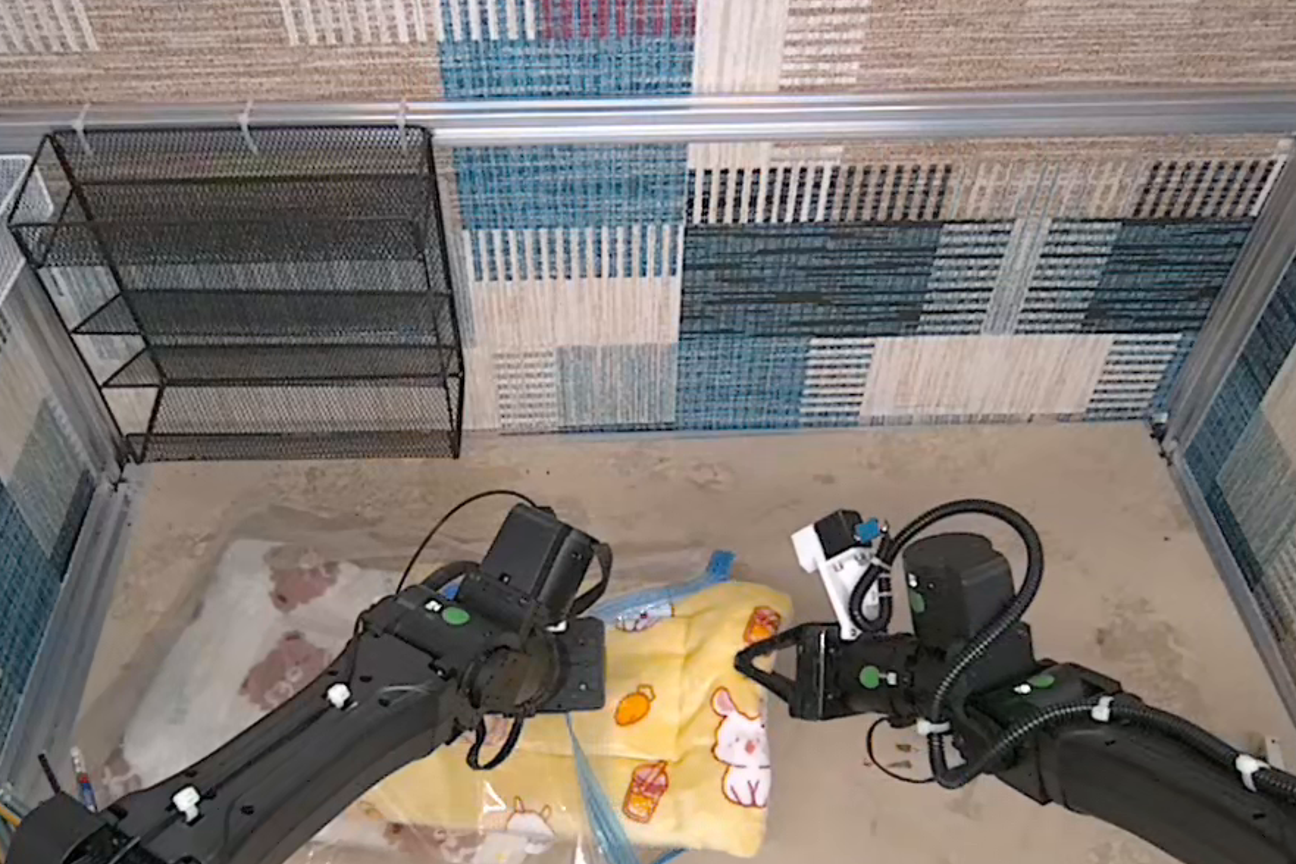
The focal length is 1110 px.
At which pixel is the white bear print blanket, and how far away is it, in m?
(271, 607), 1.044 m
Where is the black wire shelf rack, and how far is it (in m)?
(281, 290), 1.119 m
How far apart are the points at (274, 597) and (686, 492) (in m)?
0.434
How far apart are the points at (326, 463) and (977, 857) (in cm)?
76.0
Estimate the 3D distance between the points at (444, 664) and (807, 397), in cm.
75.6
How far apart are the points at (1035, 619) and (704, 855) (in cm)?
30.4
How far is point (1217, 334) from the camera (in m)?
1.139
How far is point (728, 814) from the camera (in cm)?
83.0
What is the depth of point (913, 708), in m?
0.753
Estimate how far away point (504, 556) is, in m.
0.679
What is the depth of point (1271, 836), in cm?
50.7
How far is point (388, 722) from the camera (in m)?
0.569
